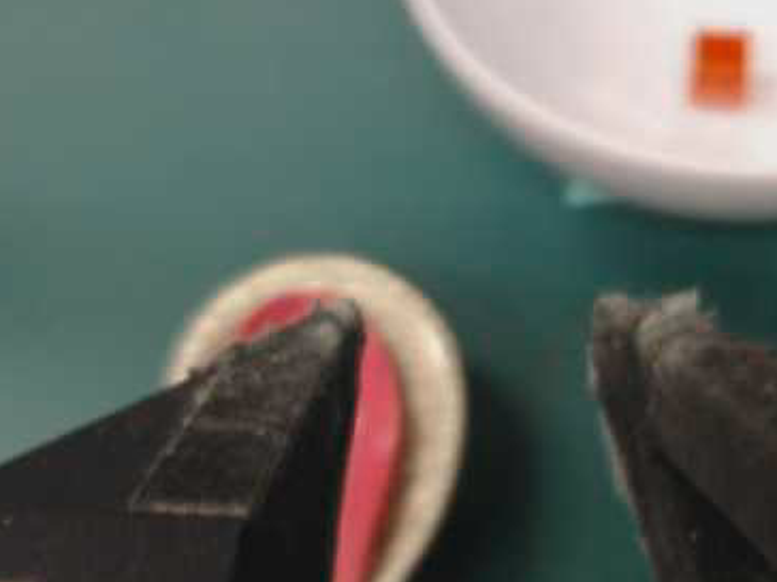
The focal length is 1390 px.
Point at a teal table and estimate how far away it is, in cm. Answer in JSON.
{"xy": [3, 33], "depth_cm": 40.4}
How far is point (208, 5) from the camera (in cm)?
40.4
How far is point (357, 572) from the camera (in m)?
0.27
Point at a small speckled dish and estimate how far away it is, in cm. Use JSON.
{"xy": [432, 395], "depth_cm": 29.3}
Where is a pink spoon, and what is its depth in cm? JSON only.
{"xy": [370, 457], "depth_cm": 29.1}
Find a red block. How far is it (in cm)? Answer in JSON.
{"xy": [720, 67], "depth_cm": 34.1}
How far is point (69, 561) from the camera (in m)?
0.08
